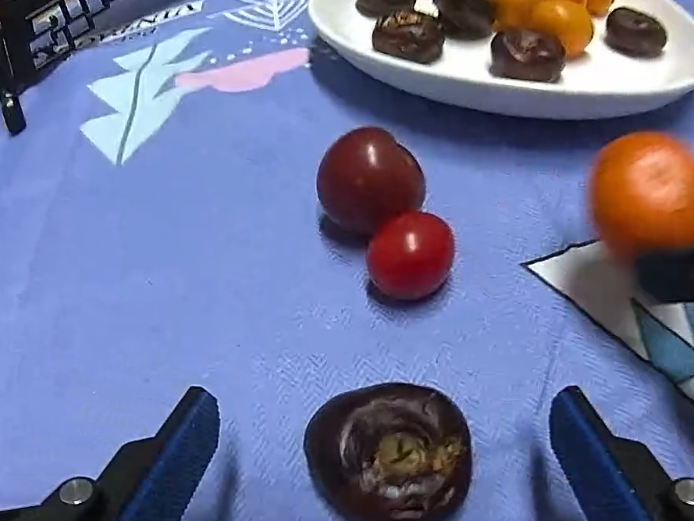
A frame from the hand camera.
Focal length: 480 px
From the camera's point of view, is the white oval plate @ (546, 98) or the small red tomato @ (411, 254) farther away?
It's the white oval plate.

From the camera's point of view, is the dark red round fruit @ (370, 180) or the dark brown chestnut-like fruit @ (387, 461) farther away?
It's the dark red round fruit.

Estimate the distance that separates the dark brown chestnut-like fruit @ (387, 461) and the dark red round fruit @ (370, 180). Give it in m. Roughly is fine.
I get 0.09 meters.

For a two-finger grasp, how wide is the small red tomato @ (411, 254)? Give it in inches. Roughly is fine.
Around 1 inch across.

